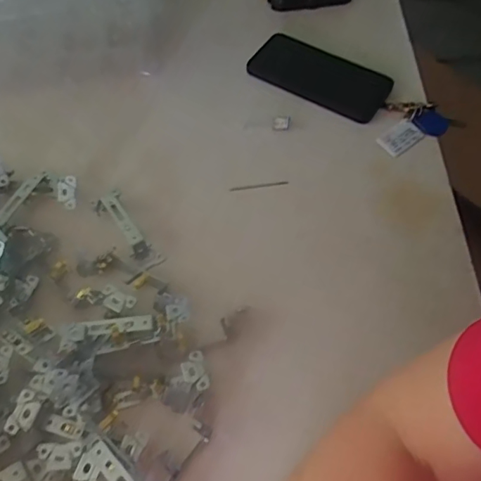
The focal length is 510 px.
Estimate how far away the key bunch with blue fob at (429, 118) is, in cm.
56.5
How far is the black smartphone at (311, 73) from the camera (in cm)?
59.8
